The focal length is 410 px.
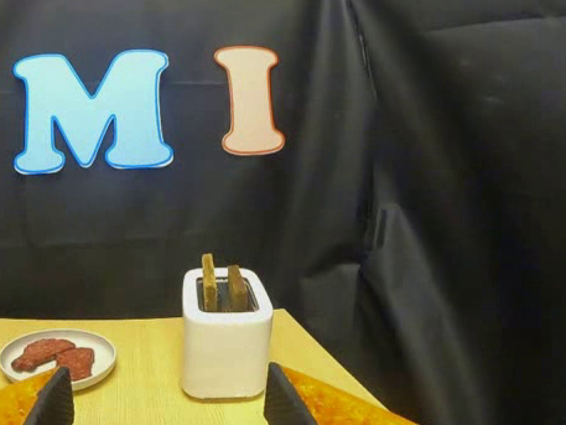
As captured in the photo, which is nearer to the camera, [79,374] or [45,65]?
[79,374]

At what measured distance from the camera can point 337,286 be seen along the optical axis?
41.64 inches

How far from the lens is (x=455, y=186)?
83.9 centimetres

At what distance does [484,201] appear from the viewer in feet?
2.54

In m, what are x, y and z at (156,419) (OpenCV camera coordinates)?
(-0.149, 0.319, 0.446)

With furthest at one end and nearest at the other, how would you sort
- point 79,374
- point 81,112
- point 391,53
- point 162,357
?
point 391,53, point 81,112, point 162,357, point 79,374

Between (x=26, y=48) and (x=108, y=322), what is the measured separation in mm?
736

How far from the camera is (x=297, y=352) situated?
660 millimetres

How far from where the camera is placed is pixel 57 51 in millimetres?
728

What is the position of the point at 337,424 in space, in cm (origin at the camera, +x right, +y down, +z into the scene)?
(2.1, 7.0, 10.2)

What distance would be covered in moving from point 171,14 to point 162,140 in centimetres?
36.9

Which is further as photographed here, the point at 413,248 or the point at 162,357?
the point at 413,248

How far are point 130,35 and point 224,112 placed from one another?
312mm

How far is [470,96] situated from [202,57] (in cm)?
63.1

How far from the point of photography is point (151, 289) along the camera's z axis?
897 millimetres

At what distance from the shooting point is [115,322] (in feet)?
2.43

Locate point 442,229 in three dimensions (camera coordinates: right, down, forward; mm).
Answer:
(380, 45, 876)

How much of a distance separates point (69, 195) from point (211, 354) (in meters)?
0.55

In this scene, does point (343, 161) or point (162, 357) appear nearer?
point (162, 357)

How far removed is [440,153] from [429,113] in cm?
10.8

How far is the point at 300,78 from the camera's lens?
992 millimetres

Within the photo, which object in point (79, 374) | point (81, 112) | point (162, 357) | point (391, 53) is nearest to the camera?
point (79, 374)

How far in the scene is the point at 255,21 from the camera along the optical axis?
92.4 cm
